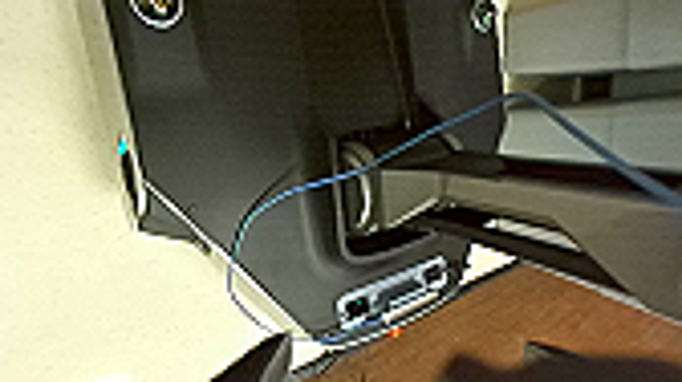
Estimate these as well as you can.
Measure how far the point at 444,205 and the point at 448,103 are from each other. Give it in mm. 308
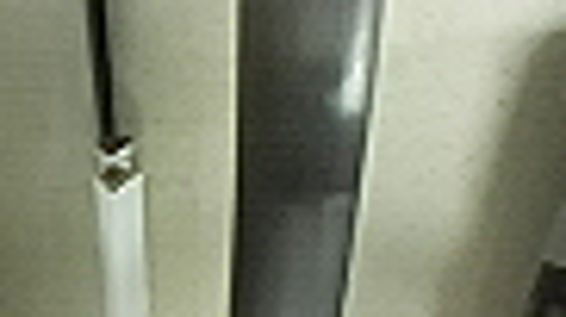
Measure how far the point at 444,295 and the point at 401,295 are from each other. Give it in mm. 64
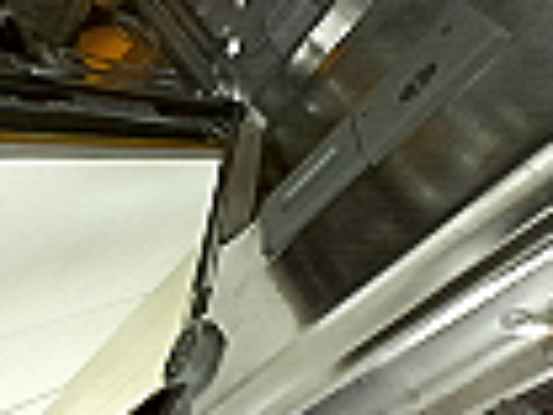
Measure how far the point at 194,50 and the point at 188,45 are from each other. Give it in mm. 13
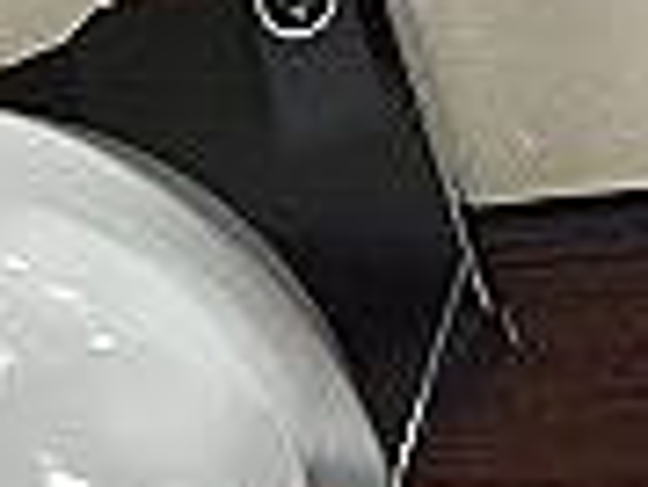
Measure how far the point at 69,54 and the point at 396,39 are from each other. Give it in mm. 259
